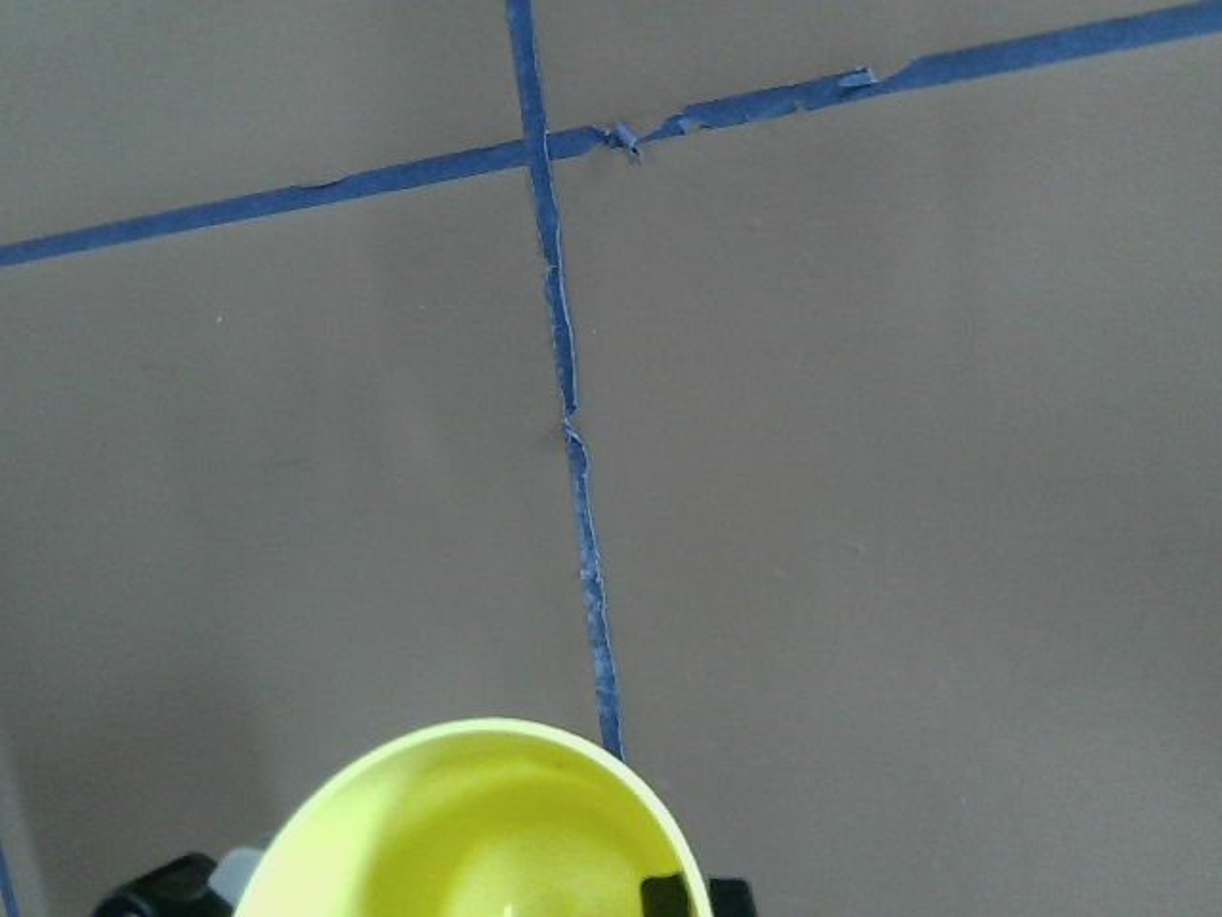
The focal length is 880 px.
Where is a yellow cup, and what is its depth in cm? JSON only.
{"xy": [468, 816], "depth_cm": 20.4}
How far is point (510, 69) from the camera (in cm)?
34.2
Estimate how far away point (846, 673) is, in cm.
34.7
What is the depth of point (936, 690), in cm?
33.7
